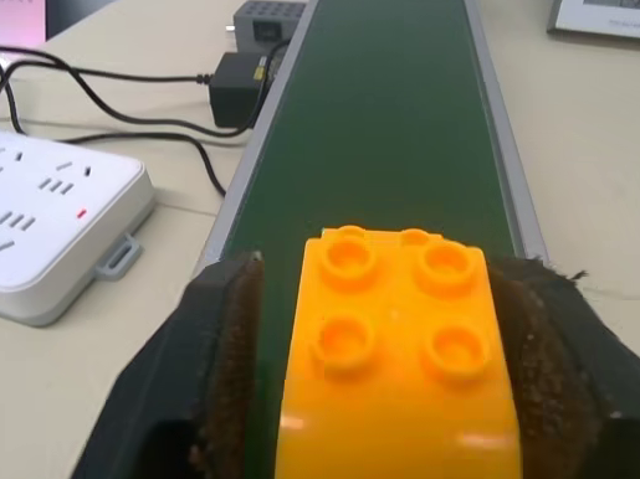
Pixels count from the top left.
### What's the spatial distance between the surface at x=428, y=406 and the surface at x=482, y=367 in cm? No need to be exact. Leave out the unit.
1

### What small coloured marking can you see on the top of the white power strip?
There is a small red mark on its top near the edge.

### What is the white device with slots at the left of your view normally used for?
It is a power strip, used for plugging in several electrical devices.

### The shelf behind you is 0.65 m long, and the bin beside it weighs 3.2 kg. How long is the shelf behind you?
0.65 m

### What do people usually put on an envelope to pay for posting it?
A postage stamp

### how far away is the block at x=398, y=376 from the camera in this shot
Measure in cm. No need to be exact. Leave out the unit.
7

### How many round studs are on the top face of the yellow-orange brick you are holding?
Four studs

